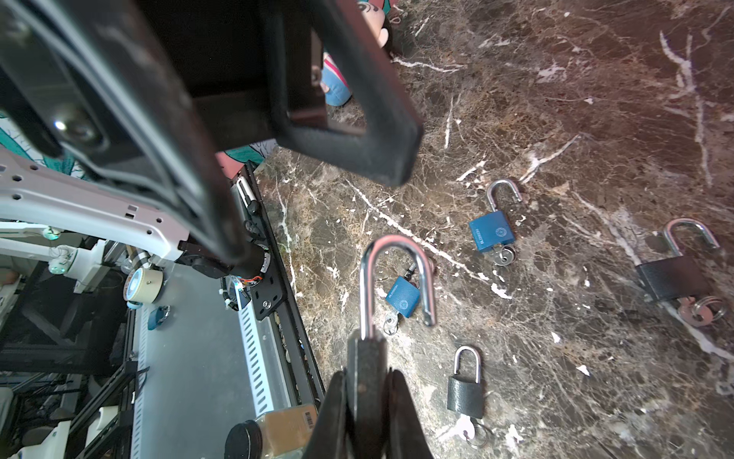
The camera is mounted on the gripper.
1. For this image, is the point at (x=245, y=399) less than 60 cm away from the camera? Return a boolean.
True
2. Give me the range from the camera to the point at (x=369, y=394).
~6.9 cm.
3. Can you tell if the point at (x=64, y=302) is closer to the camera than the point at (x=569, y=318)? Return a boolean.
False
4. For this image, determine the depth of the point at (x=551, y=161).
~28.4 cm.
